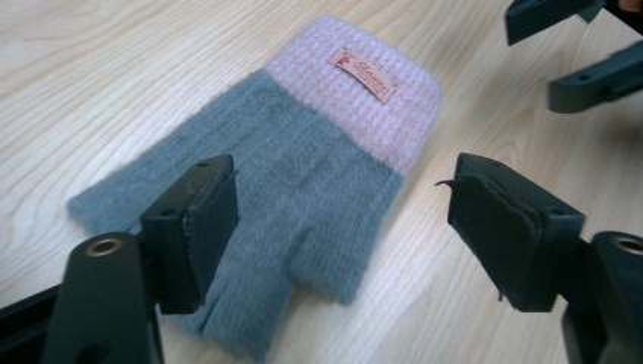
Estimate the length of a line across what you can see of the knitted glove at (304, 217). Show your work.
True size: about 11.5 cm
Edges: (216, 97), (356, 288)
Size in the image = sqrt((356 - 216)^2 + (288 - 97)^2) = 237 px
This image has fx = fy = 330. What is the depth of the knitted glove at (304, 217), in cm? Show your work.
Distance = focal length * true size / size in the image = 330 * 11.5 / 237 = 16.0 cm
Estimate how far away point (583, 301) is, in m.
0.066
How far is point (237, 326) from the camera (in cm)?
12.9
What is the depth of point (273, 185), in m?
0.149
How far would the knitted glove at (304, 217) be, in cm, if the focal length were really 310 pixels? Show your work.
Distance = focal length * true size / size in the image = 310 * 11.5 / 237 = 15.0 cm
